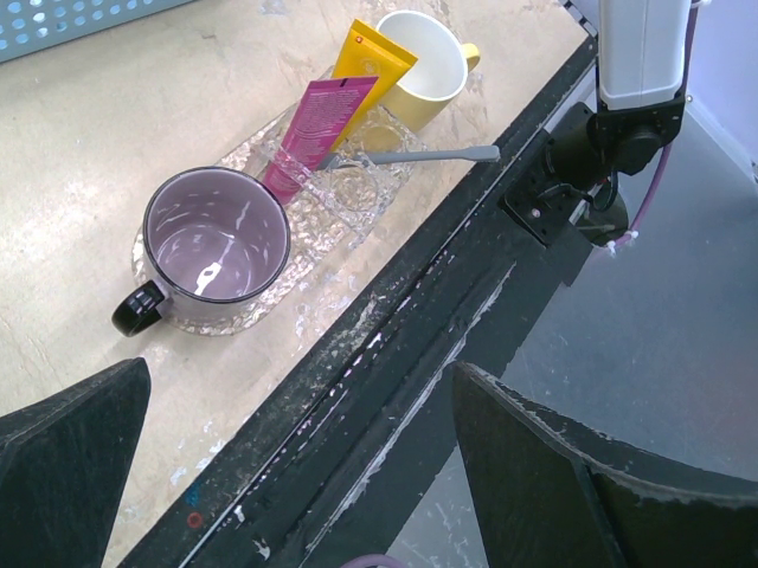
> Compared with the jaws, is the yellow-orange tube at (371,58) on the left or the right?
right
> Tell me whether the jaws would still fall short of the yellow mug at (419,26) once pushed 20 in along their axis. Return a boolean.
false
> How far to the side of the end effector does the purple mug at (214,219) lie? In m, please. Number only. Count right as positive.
-0.073
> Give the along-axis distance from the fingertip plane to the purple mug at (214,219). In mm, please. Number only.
205
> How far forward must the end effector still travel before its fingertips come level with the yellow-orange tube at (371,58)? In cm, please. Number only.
24.4
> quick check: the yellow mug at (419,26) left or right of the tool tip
right
